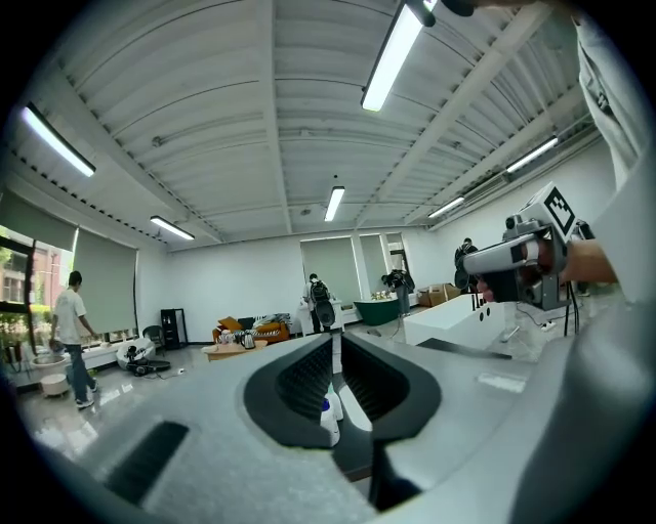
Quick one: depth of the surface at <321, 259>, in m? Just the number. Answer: 4.349
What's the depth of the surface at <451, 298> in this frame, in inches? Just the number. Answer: 133.9
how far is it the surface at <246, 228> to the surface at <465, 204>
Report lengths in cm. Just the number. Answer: 595.5
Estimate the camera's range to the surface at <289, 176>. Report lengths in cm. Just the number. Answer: 220.2
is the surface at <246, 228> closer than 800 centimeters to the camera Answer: yes
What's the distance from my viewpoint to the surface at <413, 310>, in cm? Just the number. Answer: 411.4
